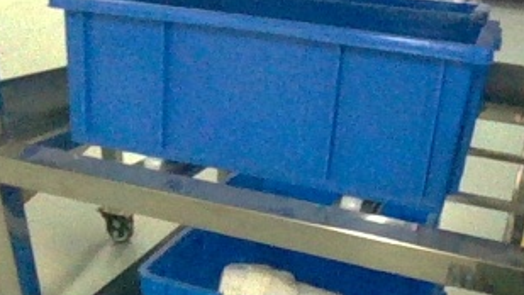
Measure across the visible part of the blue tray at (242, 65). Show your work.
Real size ≈ 44.7 cm
Edges: (69, 31), (476, 113)
Size in the image = √((476 − 69)² + (113 − 31)²) = 415 px
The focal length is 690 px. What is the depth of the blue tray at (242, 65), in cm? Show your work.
Depth = focal length × real size ÷ size in the image = 690 × 44.7 ÷ 415 = 74.3 cm
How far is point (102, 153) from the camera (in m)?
0.850
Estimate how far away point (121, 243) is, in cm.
178.2
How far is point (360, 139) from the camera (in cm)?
68.7
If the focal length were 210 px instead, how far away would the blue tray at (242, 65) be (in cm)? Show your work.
Depth = focal length × real size ÷ size in the image = 210 × 44.7 ÷ 415 = 22.6 cm
